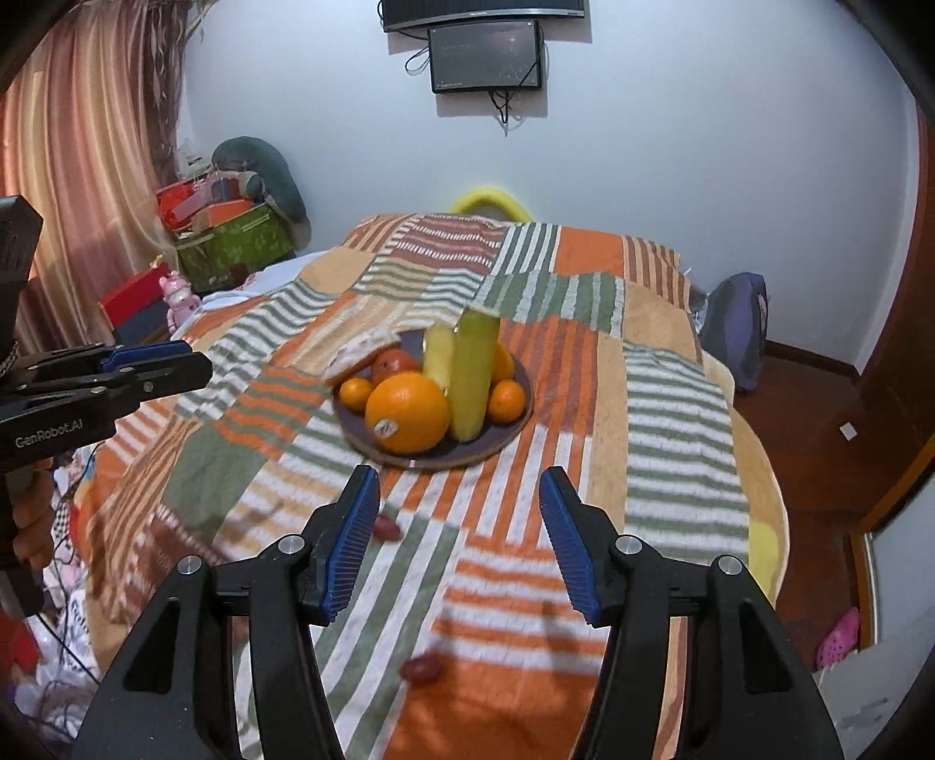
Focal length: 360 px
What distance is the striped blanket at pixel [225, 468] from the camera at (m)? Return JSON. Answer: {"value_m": 0.290}
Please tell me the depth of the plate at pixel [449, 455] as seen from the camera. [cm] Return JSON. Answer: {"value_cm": 29.5}
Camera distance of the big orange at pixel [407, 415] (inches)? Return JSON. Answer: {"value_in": 10.4}
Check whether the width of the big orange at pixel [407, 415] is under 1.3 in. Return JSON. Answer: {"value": false}
